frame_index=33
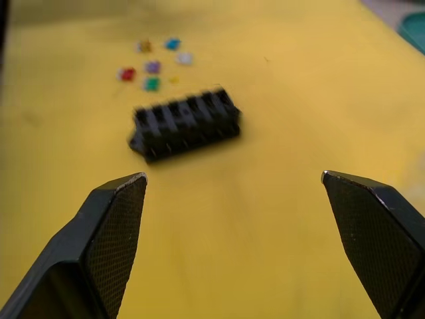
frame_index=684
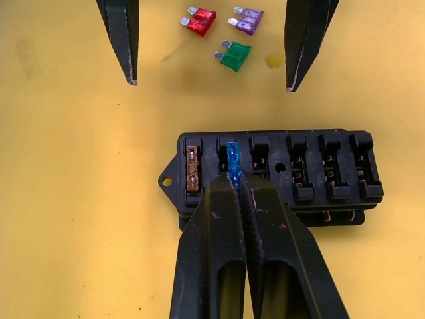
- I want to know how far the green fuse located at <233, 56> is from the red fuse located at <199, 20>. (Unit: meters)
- 0.034 m
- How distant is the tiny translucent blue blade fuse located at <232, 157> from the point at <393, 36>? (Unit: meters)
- 0.161 m
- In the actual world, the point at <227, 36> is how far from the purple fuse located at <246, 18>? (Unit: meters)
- 0.019 m
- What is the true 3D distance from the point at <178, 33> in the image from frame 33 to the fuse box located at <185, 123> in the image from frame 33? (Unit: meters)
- 0.192 m
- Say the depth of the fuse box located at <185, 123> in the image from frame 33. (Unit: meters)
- 0.216 m
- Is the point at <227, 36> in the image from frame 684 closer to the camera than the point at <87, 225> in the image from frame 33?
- Nope
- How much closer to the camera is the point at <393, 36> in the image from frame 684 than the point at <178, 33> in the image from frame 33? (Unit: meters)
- 0.169 m
